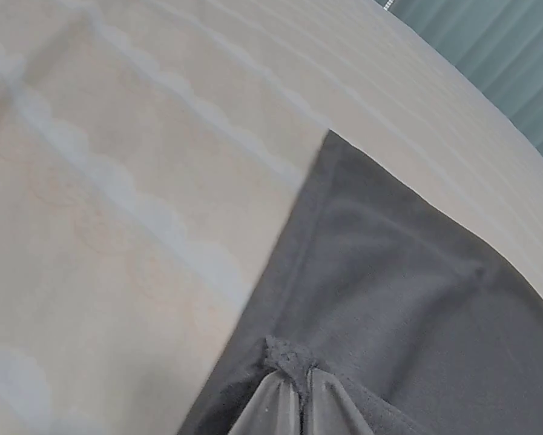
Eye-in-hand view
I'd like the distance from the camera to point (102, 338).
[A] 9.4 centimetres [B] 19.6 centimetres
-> [A]
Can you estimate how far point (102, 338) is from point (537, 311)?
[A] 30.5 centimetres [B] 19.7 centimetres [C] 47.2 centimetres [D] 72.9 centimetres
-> [A]
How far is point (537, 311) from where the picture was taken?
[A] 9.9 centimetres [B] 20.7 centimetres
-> [B]
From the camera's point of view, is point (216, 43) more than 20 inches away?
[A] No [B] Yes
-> [A]
